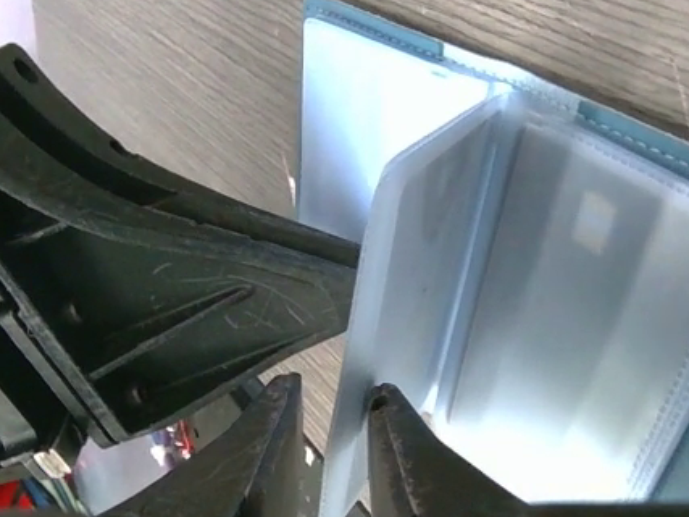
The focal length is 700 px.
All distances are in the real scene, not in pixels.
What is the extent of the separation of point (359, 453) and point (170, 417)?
0.067 metres

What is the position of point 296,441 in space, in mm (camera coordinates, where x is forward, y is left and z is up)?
(137, 10, -37)

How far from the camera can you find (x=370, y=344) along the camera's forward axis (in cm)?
13.6

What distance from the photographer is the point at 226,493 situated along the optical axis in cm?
8.2

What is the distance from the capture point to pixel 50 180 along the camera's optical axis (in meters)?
0.166

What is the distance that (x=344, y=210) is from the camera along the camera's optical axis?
222 mm

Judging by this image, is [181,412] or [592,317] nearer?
[592,317]

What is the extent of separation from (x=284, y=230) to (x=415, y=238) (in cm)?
7.0

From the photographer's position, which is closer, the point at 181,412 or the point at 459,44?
the point at 459,44

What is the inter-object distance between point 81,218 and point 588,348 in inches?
4.74

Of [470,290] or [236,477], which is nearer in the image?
[236,477]

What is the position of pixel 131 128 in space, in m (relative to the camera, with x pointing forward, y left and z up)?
(0.368, 0.110, 0.067)

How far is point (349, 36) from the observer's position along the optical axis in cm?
19.9

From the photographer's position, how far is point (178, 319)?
186 millimetres

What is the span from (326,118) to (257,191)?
0.063 metres

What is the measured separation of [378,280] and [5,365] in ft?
0.342

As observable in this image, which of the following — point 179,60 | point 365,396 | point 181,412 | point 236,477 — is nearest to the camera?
point 236,477

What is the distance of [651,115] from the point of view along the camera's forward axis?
0.442ft

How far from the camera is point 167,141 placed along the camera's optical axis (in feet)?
1.096

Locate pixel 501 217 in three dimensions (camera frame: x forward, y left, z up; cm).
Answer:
(16.7, -3.7, 1.0)

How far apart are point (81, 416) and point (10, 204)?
58mm

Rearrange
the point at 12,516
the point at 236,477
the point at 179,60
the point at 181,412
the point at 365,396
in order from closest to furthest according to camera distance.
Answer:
1. the point at 12,516
2. the point at 236,477
3. the point at 365,396
4. the point at 181,412
5. the point at 179,60

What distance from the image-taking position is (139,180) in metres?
0.195
